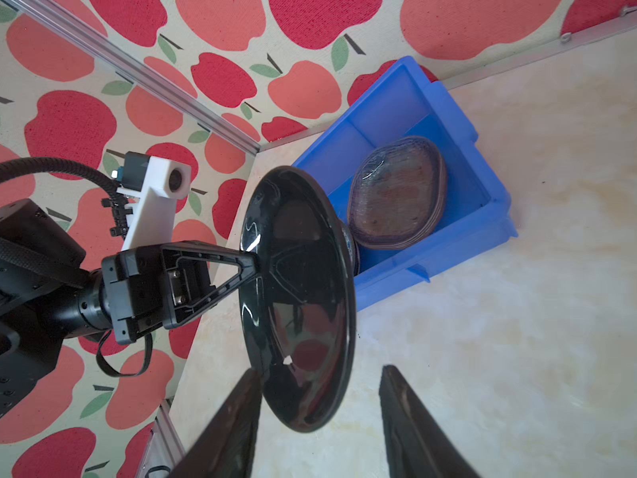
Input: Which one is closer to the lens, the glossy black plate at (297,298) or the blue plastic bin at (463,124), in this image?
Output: the glossy black plate
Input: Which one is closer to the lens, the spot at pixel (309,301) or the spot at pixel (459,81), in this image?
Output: the spot at pixel (309,301)
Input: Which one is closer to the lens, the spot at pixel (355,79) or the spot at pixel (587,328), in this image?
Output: the spot at pixel (587,328)
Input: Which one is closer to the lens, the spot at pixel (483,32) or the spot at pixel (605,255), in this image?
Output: the spot at pixel (605,255)
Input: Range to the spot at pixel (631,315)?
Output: roughly 8.3 in
